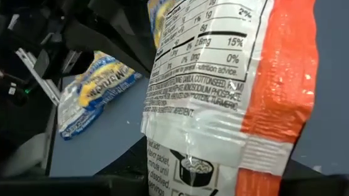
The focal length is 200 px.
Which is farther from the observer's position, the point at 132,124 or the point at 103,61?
the point at 103,61

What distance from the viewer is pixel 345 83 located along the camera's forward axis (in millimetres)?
173

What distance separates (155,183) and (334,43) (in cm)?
21.8

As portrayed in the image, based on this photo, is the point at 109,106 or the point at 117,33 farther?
the point at 109,106

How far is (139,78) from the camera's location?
0.35 m

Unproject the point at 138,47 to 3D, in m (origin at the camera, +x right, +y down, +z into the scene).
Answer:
(-0.030, -0.042, 0.174)

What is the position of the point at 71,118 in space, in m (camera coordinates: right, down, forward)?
(-0.188, 0.039, 0.376)

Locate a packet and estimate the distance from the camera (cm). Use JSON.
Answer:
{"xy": [224, 102], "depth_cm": 5.3}

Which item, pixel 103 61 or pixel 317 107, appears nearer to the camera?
pixel 317 107

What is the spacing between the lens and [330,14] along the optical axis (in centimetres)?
20.2

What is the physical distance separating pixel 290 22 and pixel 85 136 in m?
0.39

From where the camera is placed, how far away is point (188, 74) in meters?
0.06

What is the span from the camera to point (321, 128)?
0.17 meters

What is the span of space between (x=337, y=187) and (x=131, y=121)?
0.30 meters

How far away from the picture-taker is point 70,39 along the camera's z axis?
18.1 centimetres

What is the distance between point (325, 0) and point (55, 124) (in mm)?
524

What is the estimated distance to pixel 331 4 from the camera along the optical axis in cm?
20.5

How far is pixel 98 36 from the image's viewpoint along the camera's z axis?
0.18 m
